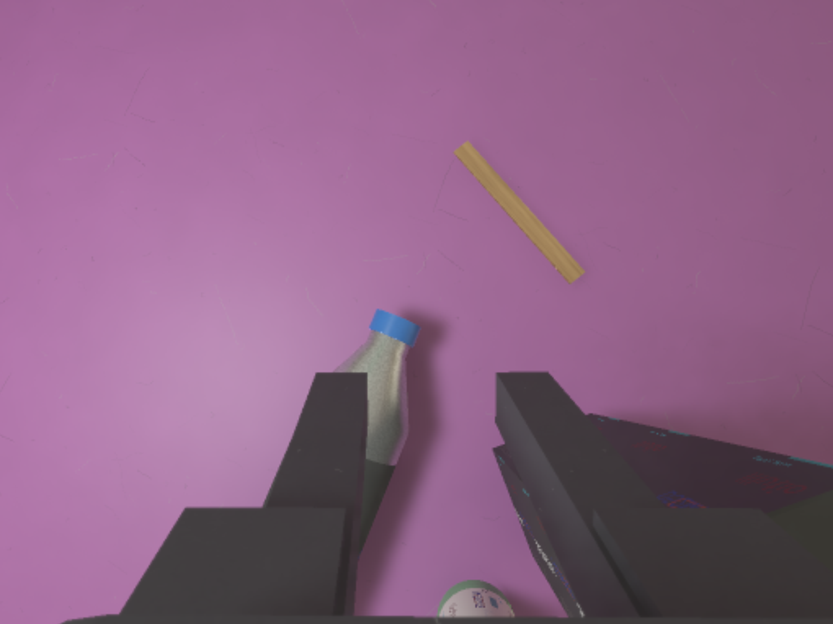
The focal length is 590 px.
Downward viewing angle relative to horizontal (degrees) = 84 deg
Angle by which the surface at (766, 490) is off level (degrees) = 90 deg
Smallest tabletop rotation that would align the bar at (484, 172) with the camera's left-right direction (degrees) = 51 deg
